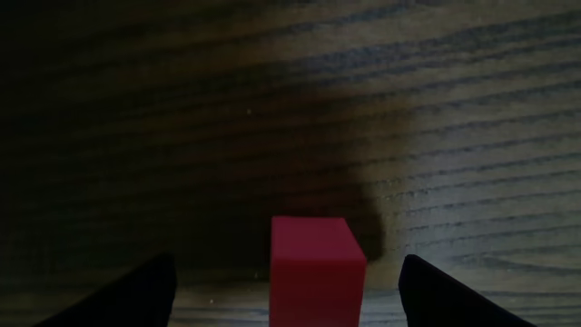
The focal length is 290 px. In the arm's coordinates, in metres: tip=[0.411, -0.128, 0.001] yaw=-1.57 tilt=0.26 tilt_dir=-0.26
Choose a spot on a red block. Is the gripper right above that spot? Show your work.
Red block: pixel (318, 258)
Spot straight below the gripper: (285, 272)
Offset right in the image: about 0.007 m
Offset up in the image: about 0.015 m
Image right, in the arm's axes = (cos(yaw), sin(yaw)) = (cos(-1.57), sin(-1.57)) = (0.001, -1.000)
Image up, in the arm's axes = (-sin(yaw), cos(yaw)) = (1.000, 0.001)
Move = offset right * image right + offset up * image up = 0.007 * (0.001, -1.000) + 0.015 * (1.000, 0.001) = (0.015, -0.007) m
Goal = tip + move = (0.411, -0.128) + (0.015, -0.007) = (0.426, -0.135) m
Length of the move = sqrt(0.015^2 + (-0.007)^2) = 0.017 m
Lined up (within 0.02 m)? 0.017 < 0.02, so yes
